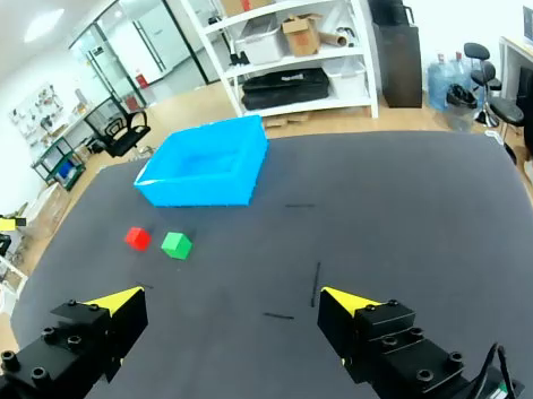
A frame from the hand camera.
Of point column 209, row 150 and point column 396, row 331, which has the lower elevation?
point column 209, row 150
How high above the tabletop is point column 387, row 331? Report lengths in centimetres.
17.9 cm
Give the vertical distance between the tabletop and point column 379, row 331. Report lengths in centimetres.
18.1 cm
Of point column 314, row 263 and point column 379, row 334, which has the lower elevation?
point column 314, row 263
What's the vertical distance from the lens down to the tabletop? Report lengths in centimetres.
26.7 cm
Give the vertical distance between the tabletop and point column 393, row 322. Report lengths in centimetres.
18.0 cm
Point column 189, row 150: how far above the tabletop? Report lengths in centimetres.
2.5 cm
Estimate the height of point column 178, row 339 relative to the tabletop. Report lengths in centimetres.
0.0 cm
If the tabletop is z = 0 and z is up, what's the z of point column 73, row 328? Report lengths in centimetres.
22.1 cm
